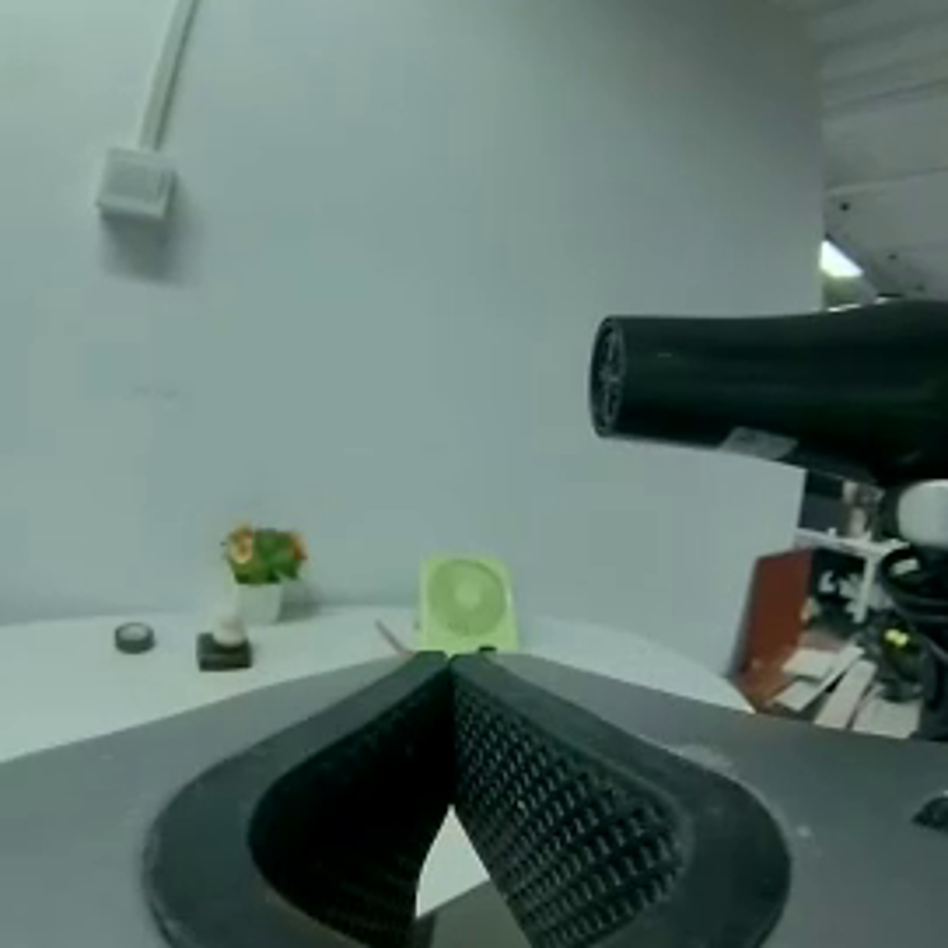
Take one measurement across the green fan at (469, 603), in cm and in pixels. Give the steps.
True span ≈ 13.2 cm
Edges: (418, 603), (512, 603)
Apparent span = 512 - 418 = 94 px
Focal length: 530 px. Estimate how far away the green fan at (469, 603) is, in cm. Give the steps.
Distance from the camera = focal length × true span / apparent span = 530 × 13.2 / 94 = 74.4 cm
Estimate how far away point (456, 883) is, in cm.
30.6
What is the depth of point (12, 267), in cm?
56.0
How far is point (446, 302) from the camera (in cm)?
85.8
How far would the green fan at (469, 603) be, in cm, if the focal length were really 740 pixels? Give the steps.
Distance from the camera = focal length × true span / apparent span = 740 × 13.2 / 94 = 103.9 cm
